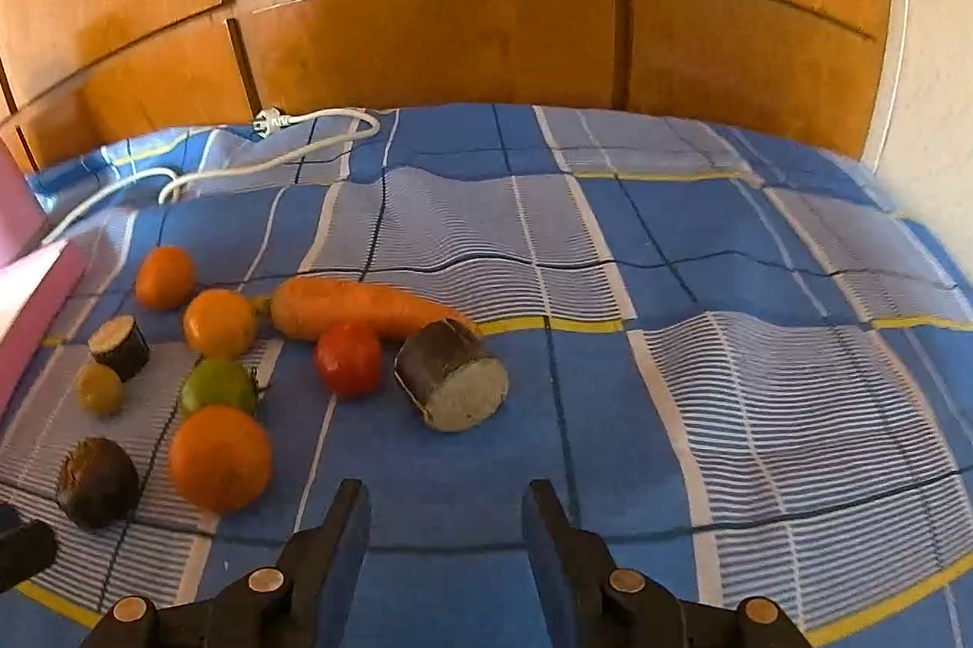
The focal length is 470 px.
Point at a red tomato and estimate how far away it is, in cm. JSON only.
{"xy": [347, 352], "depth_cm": 18.2}
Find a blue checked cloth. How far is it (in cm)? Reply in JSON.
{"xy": [760, 382], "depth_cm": 17.2}
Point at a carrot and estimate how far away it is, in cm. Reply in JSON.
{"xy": [304, 307], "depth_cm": 20.2}
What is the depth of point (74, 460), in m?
0.15
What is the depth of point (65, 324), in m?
0.25
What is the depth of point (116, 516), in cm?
14.8
